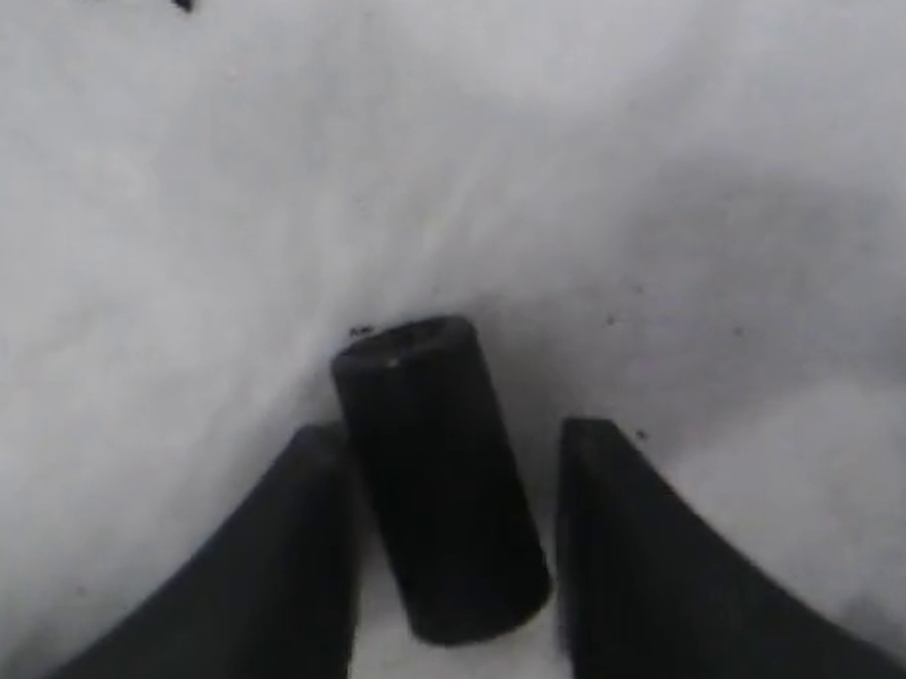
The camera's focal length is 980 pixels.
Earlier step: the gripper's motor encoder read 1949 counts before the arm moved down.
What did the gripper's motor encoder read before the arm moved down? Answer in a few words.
1949 counts

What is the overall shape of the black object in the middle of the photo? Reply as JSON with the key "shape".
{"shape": "cylinder"}

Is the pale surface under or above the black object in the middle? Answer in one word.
Under

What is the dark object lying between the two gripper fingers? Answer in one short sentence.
It is a plain black cylinder-shaped piece, but exactly what it is isn't clear.

How big is the item at (436, 505) along its longest side? I need it in millimeters. Number only.
37

Do you know how wide the item at (436, 505) is? I need it in millimeters. Number only.
18

